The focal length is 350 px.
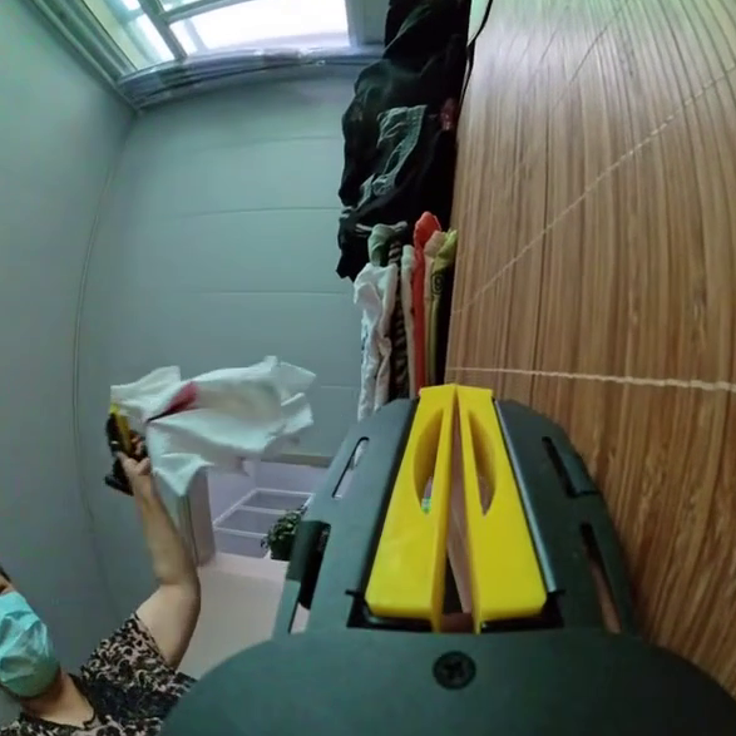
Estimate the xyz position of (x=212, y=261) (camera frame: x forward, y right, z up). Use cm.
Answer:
(242.3, -114.0, 76.2)

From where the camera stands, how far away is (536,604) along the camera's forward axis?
1.96 inches

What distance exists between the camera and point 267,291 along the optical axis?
7.850 feet

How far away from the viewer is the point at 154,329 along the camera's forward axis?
2.472 meters

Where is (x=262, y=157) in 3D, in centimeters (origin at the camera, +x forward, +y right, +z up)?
(238.9, -85.8, 154.9)

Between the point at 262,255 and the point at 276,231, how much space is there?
0.612 feet

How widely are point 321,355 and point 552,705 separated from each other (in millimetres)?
2383

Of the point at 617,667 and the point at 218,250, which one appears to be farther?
the point at 218,250

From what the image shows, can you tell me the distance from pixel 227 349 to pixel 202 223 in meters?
0.956

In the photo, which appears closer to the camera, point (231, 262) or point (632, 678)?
point (632, 678)

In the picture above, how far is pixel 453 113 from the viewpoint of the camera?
84.1 cm

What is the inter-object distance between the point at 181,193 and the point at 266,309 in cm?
125.0

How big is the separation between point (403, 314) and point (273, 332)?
1869mm

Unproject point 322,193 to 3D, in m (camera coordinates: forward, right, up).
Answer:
(2.347, -0.363, 1.207)

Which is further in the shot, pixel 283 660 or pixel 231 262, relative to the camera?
pixel 231 262

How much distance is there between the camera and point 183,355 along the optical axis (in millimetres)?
2452

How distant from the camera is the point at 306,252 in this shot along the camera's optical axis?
2364 millimetres

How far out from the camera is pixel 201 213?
243.2 cm

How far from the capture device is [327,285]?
92.73 inches

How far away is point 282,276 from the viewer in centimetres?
238.3
